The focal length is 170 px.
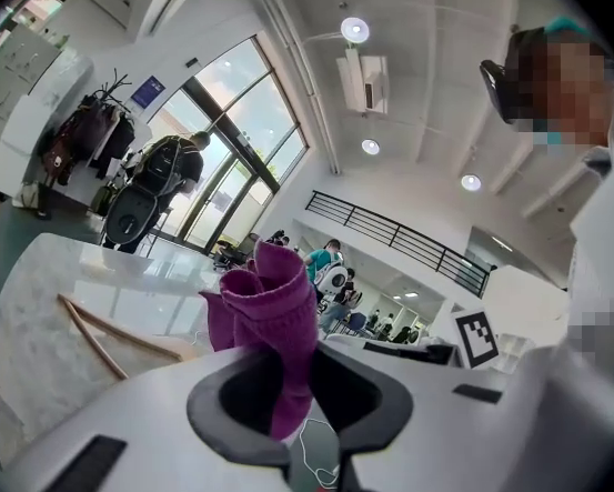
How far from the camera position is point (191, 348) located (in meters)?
0.253

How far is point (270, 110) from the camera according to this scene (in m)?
3.527

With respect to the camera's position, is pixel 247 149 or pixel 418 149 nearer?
pixel 247 149

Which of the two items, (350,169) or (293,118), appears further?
(350,169)

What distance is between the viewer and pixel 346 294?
11.172ft

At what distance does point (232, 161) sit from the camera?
11.076 ft

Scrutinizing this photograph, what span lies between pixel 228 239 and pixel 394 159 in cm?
617.5

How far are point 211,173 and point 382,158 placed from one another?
5665 millimetres

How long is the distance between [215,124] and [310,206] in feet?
12.553

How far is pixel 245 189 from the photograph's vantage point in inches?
156.13

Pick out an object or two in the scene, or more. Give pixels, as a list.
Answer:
- cloth (271, 319)

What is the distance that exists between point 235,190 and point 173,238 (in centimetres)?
180.5

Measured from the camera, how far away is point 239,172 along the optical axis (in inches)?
143.47

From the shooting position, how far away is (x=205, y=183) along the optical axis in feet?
10.167

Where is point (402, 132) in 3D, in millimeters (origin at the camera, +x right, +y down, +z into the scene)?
(2961, -3508, 4372)

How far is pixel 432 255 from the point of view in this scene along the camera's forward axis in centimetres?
433.0

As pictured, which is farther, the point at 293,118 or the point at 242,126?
the point at 293,118

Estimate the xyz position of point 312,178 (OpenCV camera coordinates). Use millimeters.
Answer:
(205, -2307, 5554)
